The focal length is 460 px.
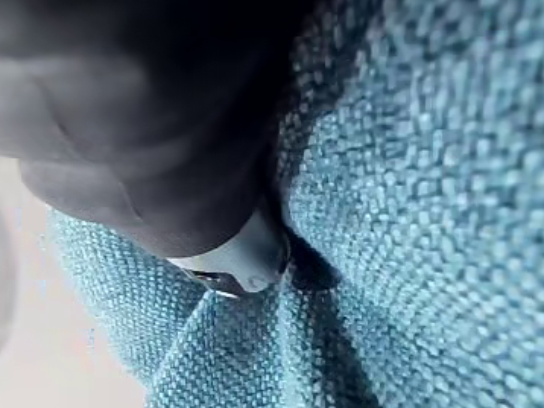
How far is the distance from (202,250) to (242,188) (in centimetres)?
1.4

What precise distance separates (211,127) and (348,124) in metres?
0.019

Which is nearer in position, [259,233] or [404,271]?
[404,271]

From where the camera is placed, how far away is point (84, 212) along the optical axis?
7.2 centimetres

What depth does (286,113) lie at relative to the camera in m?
0.070

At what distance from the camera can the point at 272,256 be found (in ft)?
0.293

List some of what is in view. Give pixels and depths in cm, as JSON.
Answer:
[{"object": "blue cushion", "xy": [518, 224], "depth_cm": 4.8}]

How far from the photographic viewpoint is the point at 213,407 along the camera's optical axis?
0.099 meters

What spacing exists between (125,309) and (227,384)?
0.033 meters

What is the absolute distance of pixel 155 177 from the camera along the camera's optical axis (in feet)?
0.218

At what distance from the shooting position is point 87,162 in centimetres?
6.2

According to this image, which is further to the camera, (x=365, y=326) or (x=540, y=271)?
(x=365, y=326)

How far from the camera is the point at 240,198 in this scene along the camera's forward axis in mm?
74

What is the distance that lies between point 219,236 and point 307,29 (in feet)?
0.114

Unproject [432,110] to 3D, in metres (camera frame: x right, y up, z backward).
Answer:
(0.019, 0.011, -0.053)

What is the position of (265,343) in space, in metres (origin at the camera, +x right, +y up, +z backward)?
(-0.001, -0.029, -0.094)

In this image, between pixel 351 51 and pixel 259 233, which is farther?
pixel 259 233

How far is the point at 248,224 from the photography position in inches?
3.14
